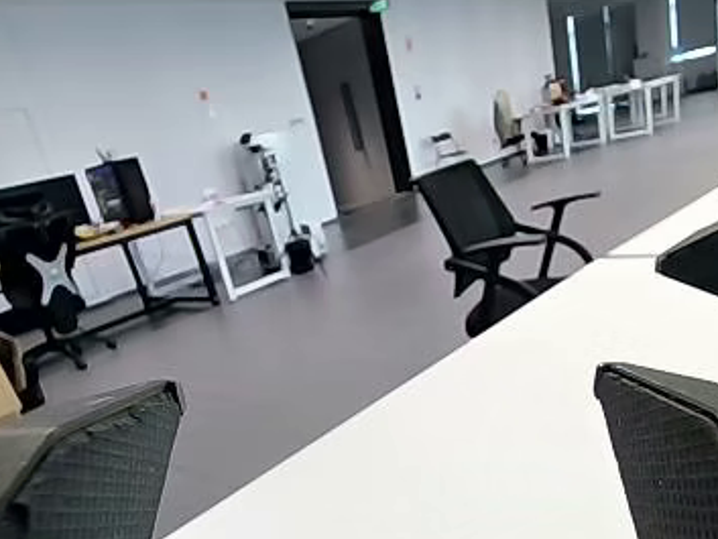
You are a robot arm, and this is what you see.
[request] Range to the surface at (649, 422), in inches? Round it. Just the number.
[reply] 3
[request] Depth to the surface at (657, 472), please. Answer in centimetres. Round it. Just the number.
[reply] 8
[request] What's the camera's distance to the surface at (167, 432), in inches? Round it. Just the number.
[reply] 4
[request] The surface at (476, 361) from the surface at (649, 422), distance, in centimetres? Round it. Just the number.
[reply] 67
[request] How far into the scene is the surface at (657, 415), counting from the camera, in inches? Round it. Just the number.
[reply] 3
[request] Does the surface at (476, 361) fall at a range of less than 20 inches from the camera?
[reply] no
